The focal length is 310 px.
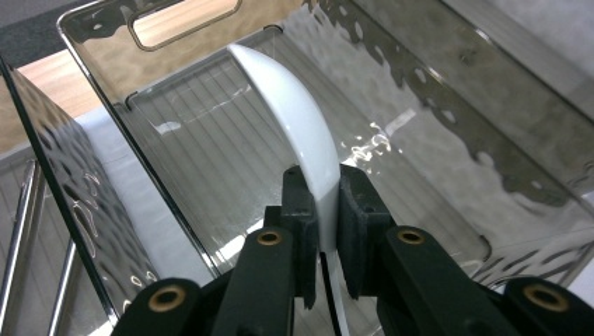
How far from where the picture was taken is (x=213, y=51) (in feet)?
0.844

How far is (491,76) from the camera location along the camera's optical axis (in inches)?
7.45

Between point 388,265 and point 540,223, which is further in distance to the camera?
point 540,223

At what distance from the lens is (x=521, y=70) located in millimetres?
174

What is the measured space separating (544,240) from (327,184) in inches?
5.69

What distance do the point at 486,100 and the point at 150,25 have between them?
23.2 centimetres

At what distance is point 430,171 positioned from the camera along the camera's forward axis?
0.214m

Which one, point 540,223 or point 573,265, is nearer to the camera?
point 573,265

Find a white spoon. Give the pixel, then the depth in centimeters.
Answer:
(294, 119), 9.0 centimeters

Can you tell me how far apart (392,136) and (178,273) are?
17.5 cm

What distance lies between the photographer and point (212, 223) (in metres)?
0.200

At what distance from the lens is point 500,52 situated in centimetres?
17.8

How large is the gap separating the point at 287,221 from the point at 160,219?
0.153 m

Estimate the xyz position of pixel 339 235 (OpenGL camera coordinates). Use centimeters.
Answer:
(1.3, -2.0, -9.2)

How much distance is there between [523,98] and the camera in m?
0.180

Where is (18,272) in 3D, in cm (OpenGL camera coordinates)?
(-16.8, -6.3, -18.3)

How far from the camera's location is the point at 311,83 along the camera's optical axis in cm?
25.2

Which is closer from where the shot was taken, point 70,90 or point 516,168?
point 516,168
